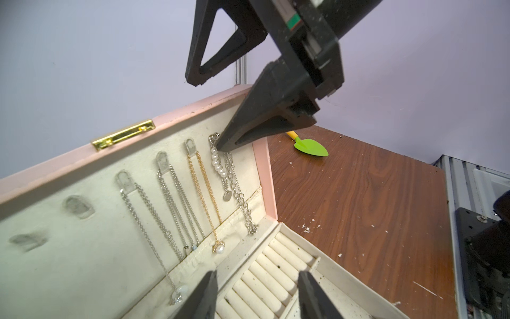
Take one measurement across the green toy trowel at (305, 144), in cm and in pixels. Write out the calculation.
True size: about 11.4 cm
Edge pixels: (291, 138), (328, 155)
Size in pixels = sqrt((328 - 291)^2 + (155 - 138)^2) = 41 px
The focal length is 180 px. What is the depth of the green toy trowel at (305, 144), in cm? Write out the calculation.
Distance from the camera = focal length * true size / size in pixels = 180 * 11.4 / 41 = 50.0 cm
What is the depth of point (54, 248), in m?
0.12
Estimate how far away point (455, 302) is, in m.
0.26
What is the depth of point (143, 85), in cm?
47.0
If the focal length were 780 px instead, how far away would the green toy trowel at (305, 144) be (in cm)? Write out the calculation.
Distance from the camera = focal length * true size / size in pixels = 780 * 11.4 / 41 = 216.9 cm
